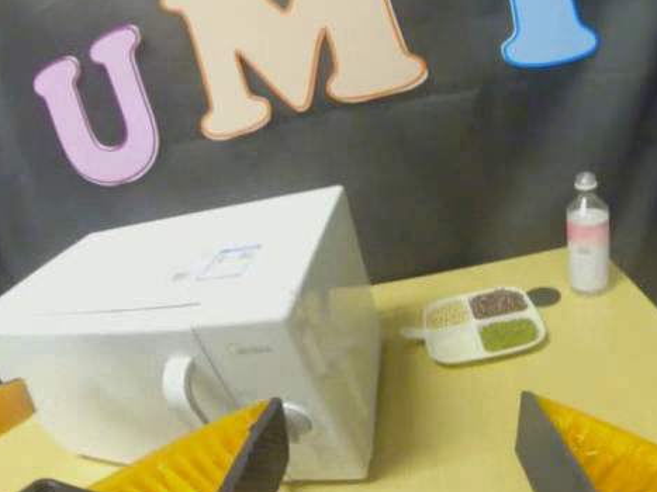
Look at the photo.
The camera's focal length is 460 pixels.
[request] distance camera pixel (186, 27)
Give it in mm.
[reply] Approximately 609 mm
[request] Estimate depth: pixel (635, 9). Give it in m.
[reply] Approximately 0.478 m
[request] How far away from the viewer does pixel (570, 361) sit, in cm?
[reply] Approximately 46.5 cm
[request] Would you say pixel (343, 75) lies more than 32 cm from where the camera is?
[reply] Yes
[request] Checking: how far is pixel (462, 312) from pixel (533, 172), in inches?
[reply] Approximately 11.0 in
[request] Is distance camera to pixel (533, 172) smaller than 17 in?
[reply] No
